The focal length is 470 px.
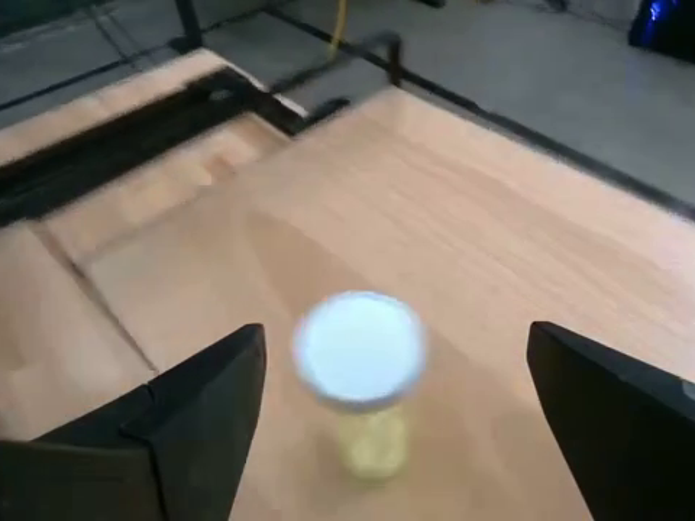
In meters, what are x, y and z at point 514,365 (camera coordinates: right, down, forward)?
(0.056, 0.035, 0.156)

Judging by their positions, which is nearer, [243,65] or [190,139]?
[190,139]

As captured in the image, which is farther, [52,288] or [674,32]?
[674,32]

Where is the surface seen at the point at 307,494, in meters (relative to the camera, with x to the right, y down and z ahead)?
(-0.011, 0.067, 0.135)

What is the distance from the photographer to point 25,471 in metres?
0.040

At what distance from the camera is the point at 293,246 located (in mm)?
200

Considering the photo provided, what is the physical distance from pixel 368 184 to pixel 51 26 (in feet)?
11.333

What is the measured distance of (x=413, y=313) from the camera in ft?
0.568

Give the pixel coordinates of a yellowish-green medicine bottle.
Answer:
(358, 379)

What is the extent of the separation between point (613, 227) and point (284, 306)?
14.0 cm

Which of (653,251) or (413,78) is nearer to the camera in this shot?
(653,251)

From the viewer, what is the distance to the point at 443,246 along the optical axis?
0.193 m

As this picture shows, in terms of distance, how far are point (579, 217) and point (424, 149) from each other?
8.2cm

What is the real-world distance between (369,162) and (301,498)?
15.5cm

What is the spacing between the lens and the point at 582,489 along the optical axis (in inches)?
3.34

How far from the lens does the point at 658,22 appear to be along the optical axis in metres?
2.127

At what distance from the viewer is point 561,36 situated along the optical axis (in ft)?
7.891

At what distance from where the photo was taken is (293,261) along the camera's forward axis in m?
0.194
